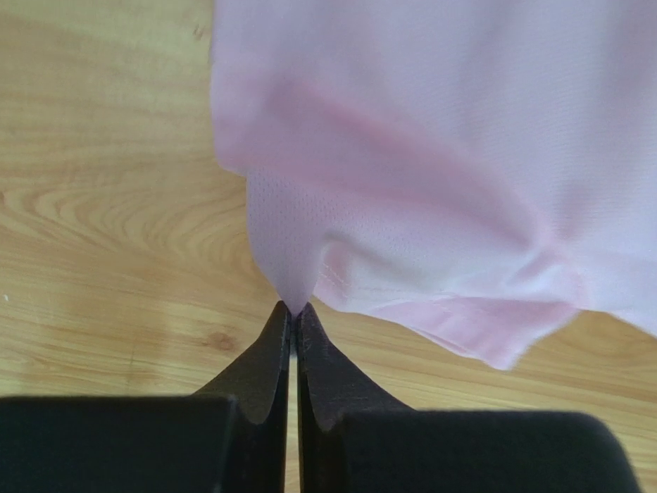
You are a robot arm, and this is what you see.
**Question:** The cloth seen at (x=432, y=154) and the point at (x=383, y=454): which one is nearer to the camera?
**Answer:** the point at (x=383, y=454)

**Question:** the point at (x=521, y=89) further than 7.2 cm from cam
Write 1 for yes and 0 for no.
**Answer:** 1

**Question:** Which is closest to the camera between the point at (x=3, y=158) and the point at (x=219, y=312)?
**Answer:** the point at (x=3, y=158)

